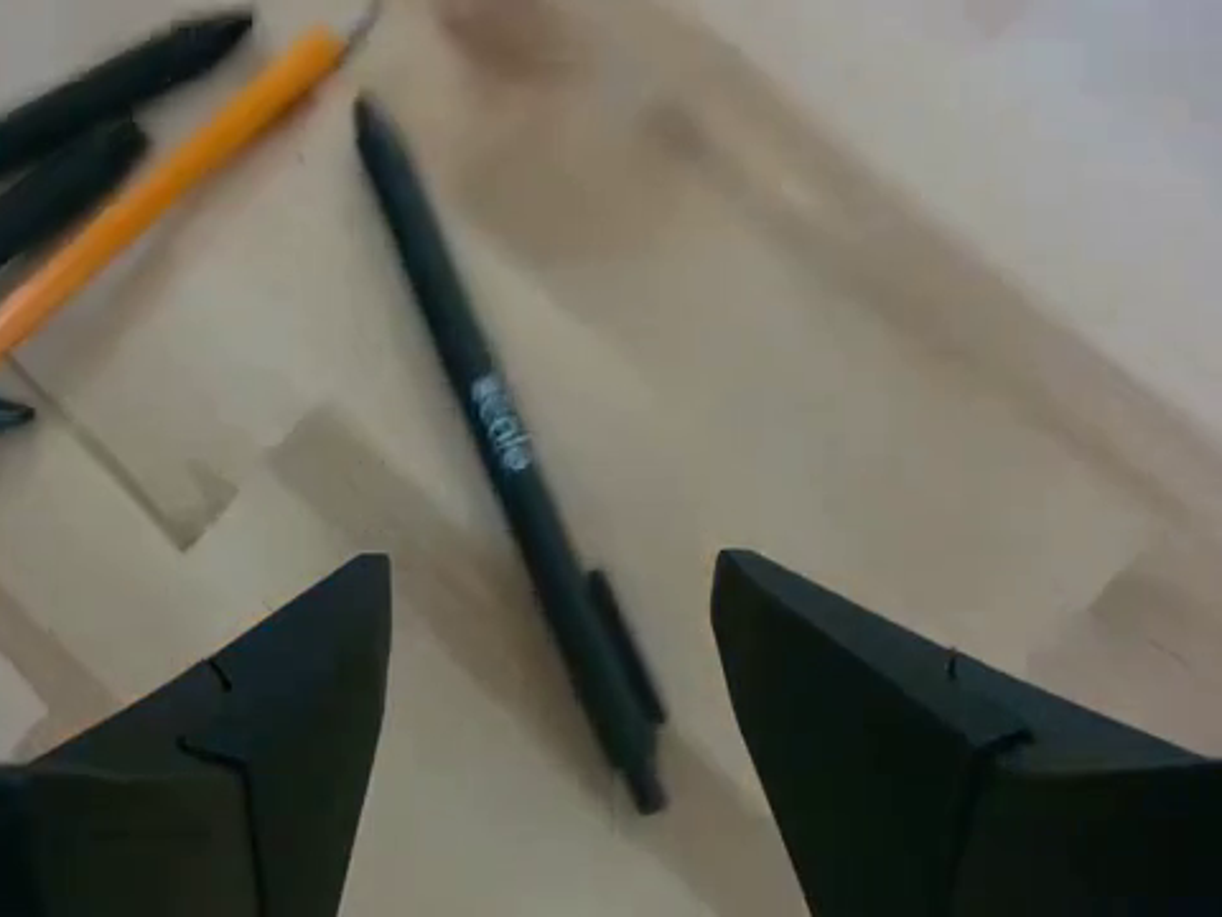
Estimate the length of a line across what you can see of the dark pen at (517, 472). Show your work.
Actual span ≈ 14.6 cm
Edge pixels: (356, 113), (663, 796)
Apparent span = √((663 - 356)² + (796 - 113)²) = 749 px
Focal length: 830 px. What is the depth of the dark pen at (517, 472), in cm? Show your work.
Depth = focal length · actual span / apparent span = 830 · 14.6 / 749 = 16.2 cm
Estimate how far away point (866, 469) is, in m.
0.150
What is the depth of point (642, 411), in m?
0.158
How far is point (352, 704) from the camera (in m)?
0.084
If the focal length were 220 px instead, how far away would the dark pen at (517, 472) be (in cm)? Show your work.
Depth = focal length · actual span / apparent span = 220 · 14.6 / 749 = 4.3 cm
